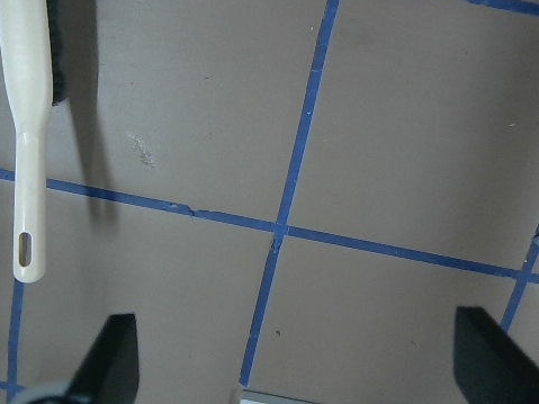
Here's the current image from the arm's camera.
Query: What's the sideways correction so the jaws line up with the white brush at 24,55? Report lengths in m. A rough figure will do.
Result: About 0.19 meters left, I think.
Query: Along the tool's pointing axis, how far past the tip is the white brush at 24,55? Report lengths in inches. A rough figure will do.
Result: I'd say 10 inches.
